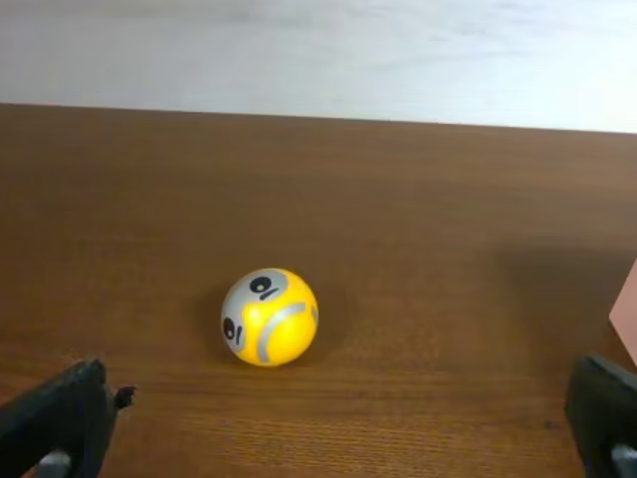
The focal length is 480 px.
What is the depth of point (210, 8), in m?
0.560
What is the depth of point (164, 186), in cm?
47.0
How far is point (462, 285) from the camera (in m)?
0.365
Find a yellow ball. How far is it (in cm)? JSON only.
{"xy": [270, 307], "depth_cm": 27.4}
